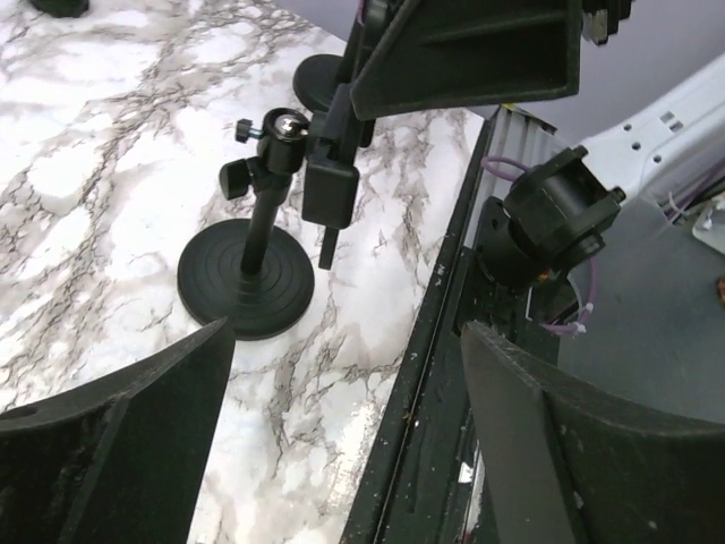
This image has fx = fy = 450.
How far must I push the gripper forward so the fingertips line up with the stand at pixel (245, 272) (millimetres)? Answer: 151 mm
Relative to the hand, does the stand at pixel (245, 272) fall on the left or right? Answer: Left
